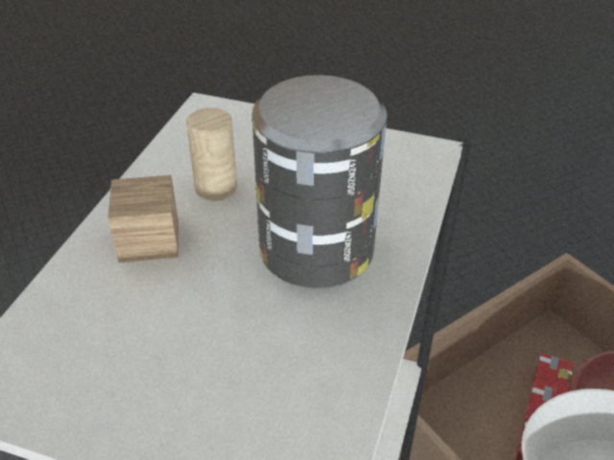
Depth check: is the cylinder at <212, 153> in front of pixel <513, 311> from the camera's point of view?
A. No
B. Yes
B. Yes

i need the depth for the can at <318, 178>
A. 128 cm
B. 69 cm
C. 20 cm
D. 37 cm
D. 37 cm

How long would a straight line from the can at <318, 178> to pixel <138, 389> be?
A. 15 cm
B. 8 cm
A. 15 cm

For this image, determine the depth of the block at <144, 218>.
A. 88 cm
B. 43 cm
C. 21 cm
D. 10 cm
B. 43 cm

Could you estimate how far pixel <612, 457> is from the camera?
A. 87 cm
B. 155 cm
A. 87 cm

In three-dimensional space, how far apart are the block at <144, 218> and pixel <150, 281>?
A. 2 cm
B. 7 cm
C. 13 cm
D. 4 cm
D. 4 cm

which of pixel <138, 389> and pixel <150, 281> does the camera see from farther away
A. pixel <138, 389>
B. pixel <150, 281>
B. pixel <150, 281>

